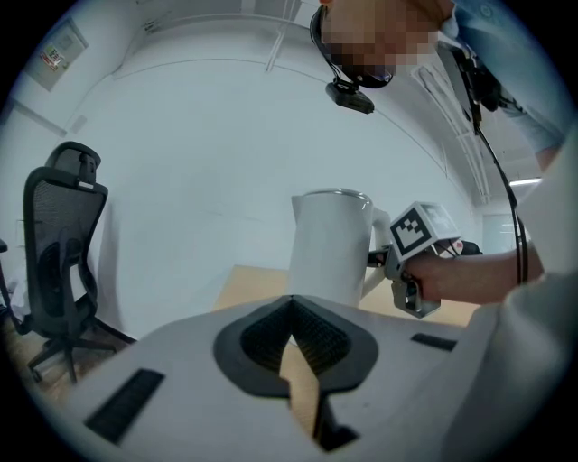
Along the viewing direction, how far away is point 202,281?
552 mm.
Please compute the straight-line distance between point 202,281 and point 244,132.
761 mm.
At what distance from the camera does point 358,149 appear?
763 mm.
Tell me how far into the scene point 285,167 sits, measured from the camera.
642 mm.
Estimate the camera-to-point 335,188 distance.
718 mm.
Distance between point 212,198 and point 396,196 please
1201 mm.
